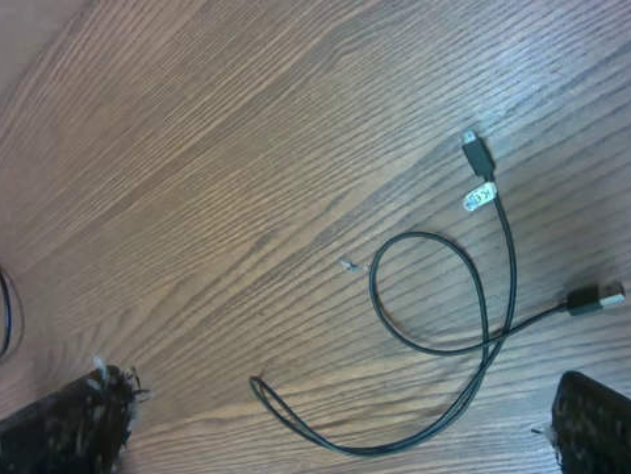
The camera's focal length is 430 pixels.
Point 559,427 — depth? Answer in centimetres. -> ~8.9 cm
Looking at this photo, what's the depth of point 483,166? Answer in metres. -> ~0.254 m
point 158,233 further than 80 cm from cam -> no
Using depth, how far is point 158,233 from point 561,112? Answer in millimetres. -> ~330 mm
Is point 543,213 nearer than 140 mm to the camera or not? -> no
